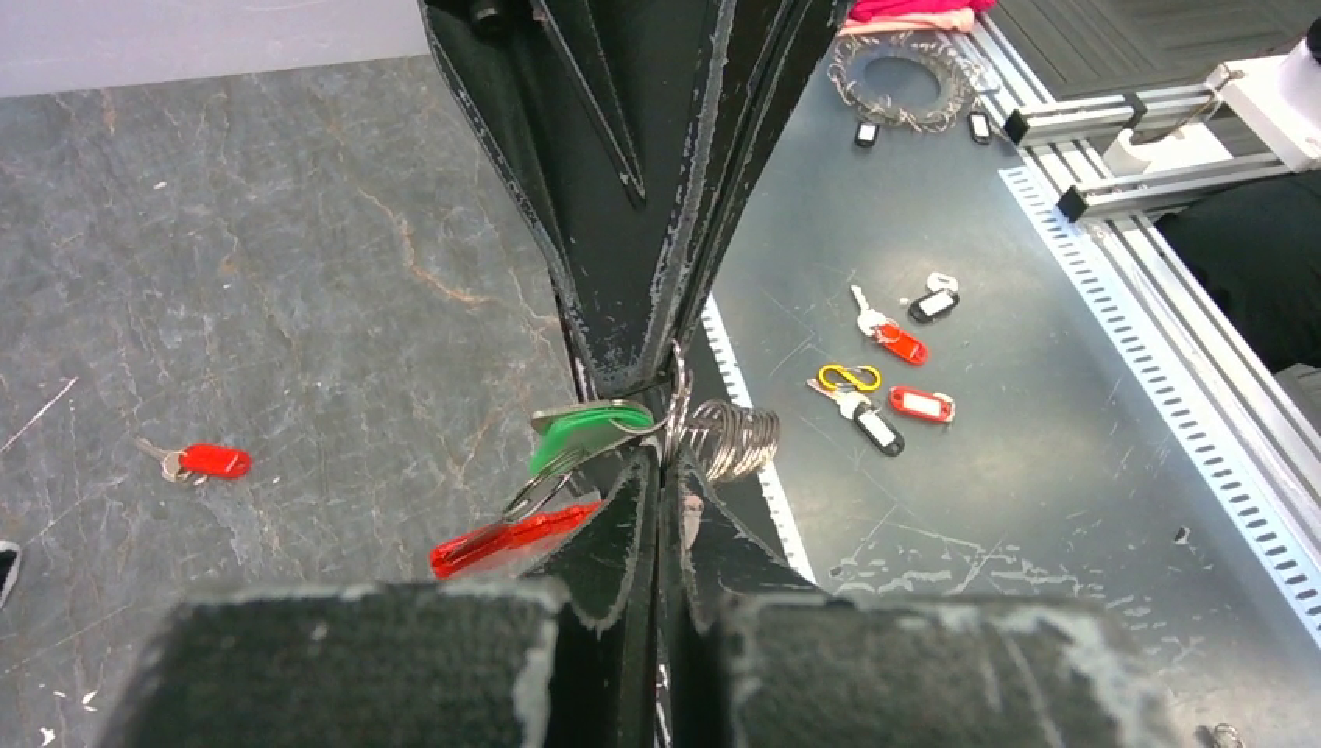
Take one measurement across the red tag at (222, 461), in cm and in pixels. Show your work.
Real size ≈ 4.9 cm
Edge pixels: (182, 455), (249, 466)
Apparent size = √((249 - 182)² + (466 - 455)²) = 68 px
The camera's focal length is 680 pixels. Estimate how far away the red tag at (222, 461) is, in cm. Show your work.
Depth = focal length · real size / apparent size = 680 · 4.9 / 68 = 49.0 cm
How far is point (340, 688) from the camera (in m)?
0.031
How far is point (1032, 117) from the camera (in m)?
0.704
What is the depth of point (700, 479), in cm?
12.2
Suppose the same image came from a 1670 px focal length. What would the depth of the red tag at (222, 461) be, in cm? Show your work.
Depth = focal length · real size / apparent size = 1670 · 4.9 / 68 = 120.3 cm
